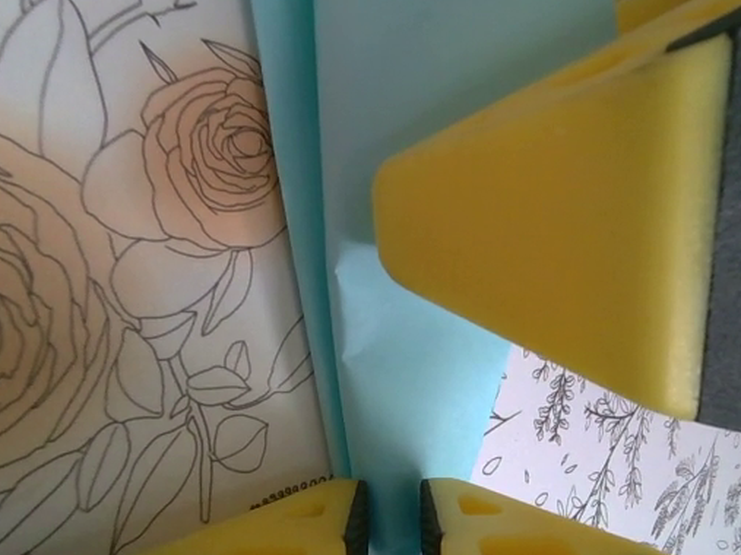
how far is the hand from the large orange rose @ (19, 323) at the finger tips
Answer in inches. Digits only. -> 2.4
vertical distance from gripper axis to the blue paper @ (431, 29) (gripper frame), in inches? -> up: 2.8
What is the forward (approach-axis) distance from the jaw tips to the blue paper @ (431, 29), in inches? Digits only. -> 0.8
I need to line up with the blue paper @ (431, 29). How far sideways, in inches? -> right: 0.2
